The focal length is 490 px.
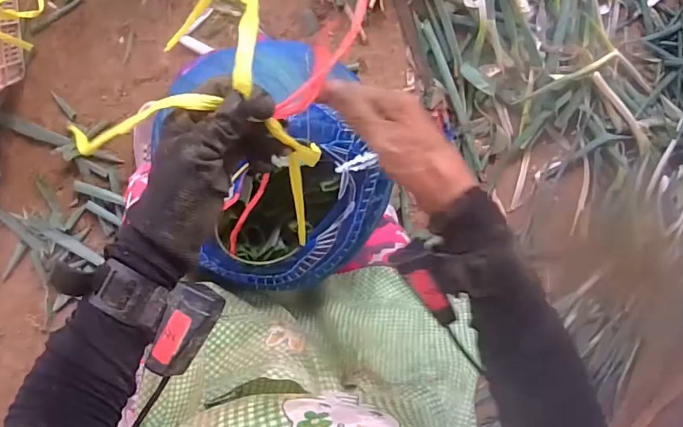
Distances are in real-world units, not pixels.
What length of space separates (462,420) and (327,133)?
342 mm

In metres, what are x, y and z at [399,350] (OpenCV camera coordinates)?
(0.071, 0.158, 0.549)

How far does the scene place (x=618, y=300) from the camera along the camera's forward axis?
164.3 centimetres

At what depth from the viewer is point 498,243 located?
328 millimetres

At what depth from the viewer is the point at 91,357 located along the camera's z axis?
28.4 centimetres

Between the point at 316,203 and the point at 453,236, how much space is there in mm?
243

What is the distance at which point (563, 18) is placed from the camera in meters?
1.121

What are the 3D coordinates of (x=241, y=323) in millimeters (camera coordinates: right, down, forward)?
(-95, 108, 459)

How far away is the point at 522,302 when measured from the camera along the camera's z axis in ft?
1.084

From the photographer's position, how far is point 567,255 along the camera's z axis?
4.946 ft

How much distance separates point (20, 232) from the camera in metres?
1.090

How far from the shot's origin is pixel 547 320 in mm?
330

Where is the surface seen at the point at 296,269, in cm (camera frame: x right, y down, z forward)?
(-4.9, 6.2, 53.7)

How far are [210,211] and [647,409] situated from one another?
2707mm

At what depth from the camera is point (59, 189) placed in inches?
42.62

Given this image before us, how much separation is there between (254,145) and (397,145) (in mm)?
106
